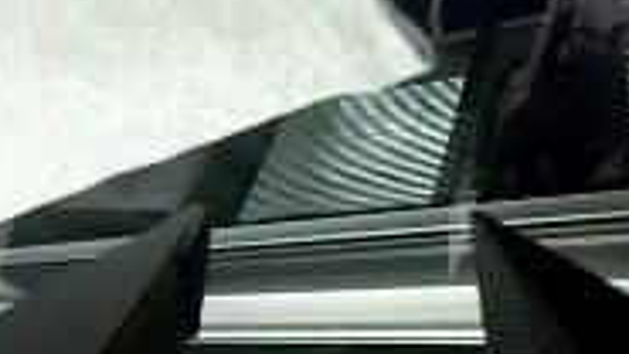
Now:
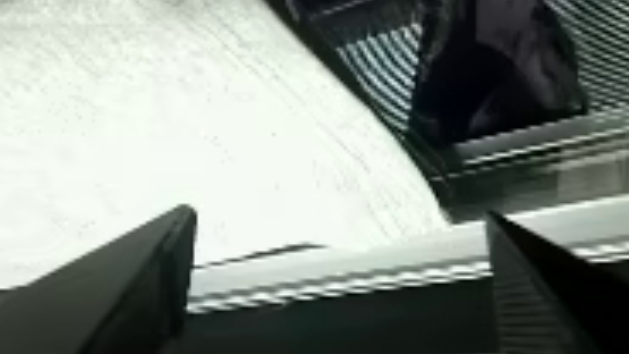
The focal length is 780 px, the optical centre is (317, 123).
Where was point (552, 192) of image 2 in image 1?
out of view
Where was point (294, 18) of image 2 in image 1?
[432, 34]
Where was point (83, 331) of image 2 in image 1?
on the gripper
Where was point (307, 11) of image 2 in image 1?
[449, 28]
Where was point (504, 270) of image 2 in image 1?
on the gripper
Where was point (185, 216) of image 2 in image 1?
on the gripper
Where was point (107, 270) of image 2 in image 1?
on the gripper
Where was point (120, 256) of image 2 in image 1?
on the gripper
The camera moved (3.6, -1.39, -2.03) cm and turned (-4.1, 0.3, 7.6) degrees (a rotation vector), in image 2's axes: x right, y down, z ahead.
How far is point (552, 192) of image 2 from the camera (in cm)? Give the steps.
Same point in image 1: out of view, so can't triangulate
Depth ≈ 30.2 cm
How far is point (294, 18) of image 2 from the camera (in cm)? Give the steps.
Same point in image 1: (432, 34)
Lens distortion: small
Corrected for the turn = (432, 34) rotated by (4.1, -0.3, -7.6) degrees = (413, -37)
Disparity in x = 413 - 294 = 119 px
Pixels from centre = 413 - 317 = 96 px
Depth = (focal length × move right - pixels from centre × move ahead) / disparity = (780 × 3.6 - 96 × (-2.03)) / 119 = (2808 - (-194.88)) / 119 = 3002.88 / 119 = 25.2 cm
